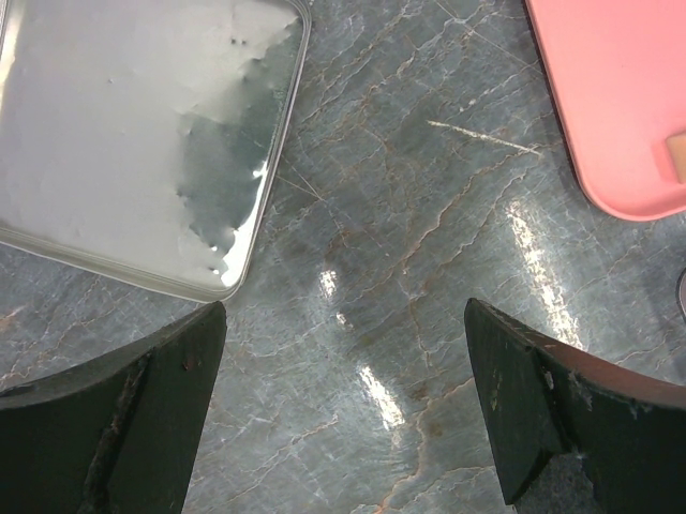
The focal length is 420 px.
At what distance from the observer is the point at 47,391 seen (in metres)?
0.07

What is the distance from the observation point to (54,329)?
26.5cm

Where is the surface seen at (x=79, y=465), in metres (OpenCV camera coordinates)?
(-0.045, 0.034, 0.069)

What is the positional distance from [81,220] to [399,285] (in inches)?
7.79

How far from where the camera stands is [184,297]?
255 millimetres

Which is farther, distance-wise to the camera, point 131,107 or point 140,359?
point 131,107

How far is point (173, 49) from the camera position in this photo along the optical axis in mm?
241

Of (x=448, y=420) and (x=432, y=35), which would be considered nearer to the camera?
(x=432, y=35)

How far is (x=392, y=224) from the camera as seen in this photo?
0.25 meters

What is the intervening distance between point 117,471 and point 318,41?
23.0 centimetres

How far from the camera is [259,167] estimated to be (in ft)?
0.81

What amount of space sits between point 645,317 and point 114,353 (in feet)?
0.89

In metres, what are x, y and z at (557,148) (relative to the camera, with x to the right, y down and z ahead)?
(0.119, -0.063, 0.237)

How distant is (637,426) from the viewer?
6.1 cm

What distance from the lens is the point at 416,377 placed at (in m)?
0.26
